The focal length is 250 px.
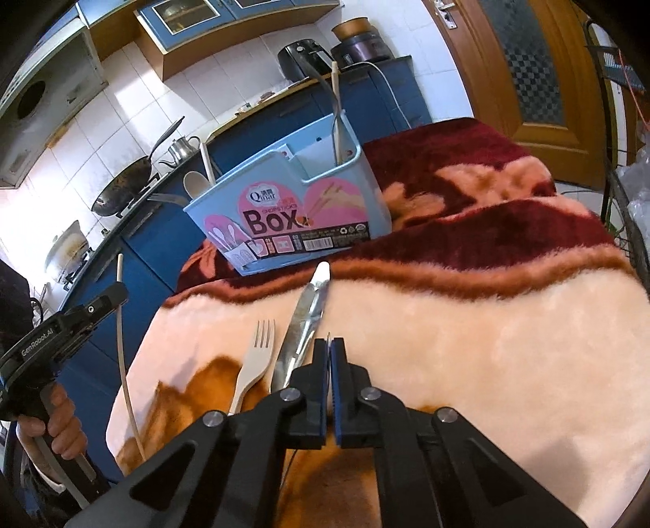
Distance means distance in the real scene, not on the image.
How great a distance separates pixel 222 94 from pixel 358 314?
4.601 feet

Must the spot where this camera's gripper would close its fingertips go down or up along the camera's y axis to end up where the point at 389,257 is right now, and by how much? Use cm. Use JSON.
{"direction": "up", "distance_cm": 5.5}

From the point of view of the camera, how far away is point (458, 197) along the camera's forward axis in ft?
0.68

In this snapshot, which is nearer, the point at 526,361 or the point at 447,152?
the point at 526,361

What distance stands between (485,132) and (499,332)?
1.047 ft

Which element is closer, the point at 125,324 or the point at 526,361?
the point at 526,361

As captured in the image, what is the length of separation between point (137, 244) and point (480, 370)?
854 millimetres

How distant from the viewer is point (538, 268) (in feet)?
0.36

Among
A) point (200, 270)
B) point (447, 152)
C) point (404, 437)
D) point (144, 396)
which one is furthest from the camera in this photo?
point (200, 270)

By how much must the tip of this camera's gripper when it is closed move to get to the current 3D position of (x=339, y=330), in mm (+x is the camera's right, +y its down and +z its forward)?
(8, -5, 32)

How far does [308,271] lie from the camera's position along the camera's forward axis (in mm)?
223

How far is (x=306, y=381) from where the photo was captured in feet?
0.31

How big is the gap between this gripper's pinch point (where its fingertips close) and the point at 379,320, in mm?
41

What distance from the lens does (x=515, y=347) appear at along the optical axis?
0.311 ft

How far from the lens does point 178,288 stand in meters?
0.39

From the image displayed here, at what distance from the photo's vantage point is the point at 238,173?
0.18 metres

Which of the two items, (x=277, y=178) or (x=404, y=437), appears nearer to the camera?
(x=404, y=437)

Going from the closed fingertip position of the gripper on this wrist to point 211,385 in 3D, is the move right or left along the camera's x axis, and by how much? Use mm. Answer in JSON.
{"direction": "left", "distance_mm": 97}

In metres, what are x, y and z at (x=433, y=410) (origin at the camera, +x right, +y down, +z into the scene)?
(0.051, 0.061, 0.098)

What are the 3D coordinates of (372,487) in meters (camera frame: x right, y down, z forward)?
(0.021, 0.094, 0.084)

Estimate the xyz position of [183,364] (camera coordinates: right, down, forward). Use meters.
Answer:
(-0.151, 0.087, 0.224)

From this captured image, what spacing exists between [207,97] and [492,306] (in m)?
1.44

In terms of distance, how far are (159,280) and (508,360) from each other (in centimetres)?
87.0

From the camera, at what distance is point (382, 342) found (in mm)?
139

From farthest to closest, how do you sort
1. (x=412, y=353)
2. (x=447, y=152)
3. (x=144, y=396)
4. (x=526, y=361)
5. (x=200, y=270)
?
(x=200, y=270)
(x=447, y=152)
(x=144, y=396)
(x=412, y=353)
(x=526, y=361)

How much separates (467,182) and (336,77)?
0.521 feet

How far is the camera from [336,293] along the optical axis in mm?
186
